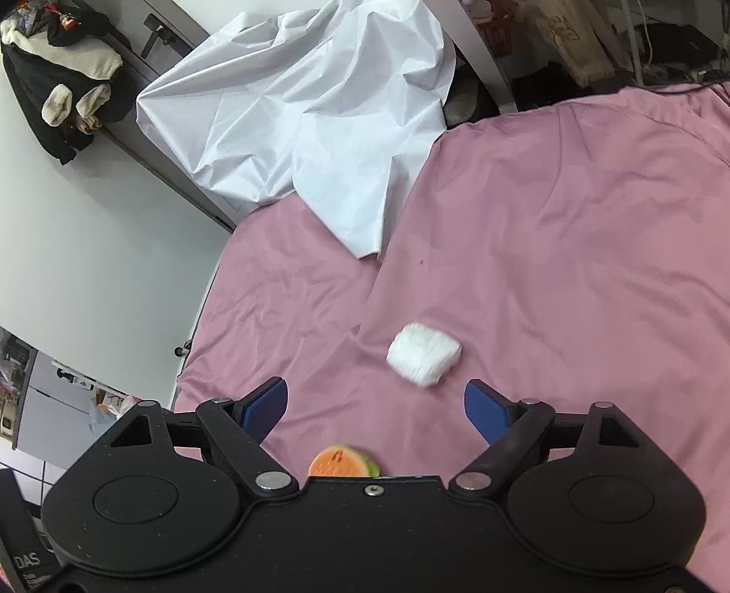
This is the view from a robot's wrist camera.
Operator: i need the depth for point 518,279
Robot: I'd estimate 24 centimeters.
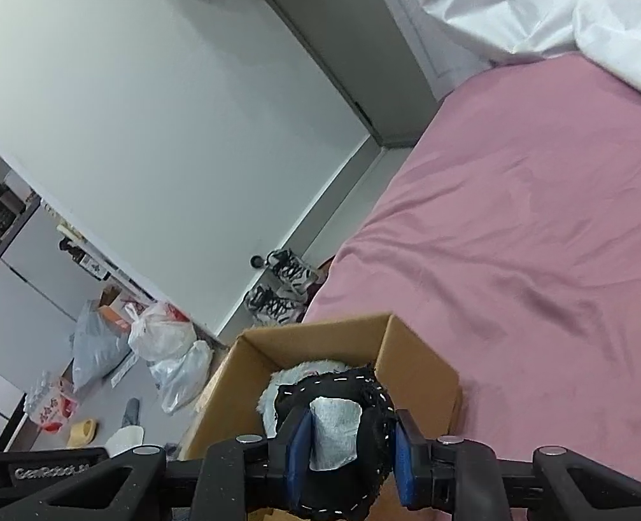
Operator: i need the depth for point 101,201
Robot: I'd estimate 124 centimeters.
